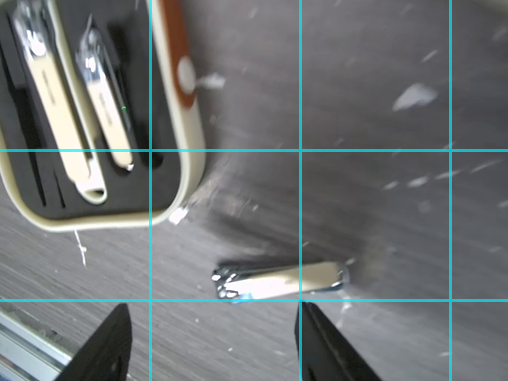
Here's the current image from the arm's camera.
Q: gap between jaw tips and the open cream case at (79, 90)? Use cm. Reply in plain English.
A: Roughly 10.4 centimetres.
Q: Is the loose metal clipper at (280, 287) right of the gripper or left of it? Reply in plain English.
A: Right, I think.
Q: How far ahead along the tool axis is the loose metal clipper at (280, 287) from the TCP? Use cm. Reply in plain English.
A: Close to 2.4 centimetres.
